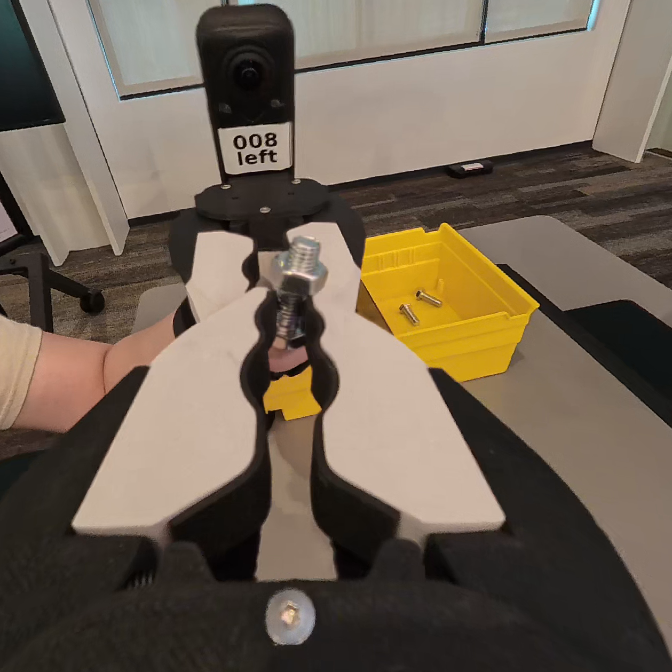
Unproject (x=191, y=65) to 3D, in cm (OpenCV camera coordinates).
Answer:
(-86.7, -159.2, 235.4)

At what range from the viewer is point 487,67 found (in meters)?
2.763

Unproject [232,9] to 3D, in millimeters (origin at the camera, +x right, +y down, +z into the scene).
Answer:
(-49, -148, 183)

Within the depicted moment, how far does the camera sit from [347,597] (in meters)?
0.054

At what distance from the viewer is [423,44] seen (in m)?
2.632

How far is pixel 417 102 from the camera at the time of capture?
9.137ft

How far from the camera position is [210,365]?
0.094 meters

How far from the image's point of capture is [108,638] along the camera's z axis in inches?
1.88

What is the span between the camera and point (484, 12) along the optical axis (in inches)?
102.96

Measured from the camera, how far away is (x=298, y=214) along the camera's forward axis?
0.213 metres

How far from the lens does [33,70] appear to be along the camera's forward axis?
1.029m
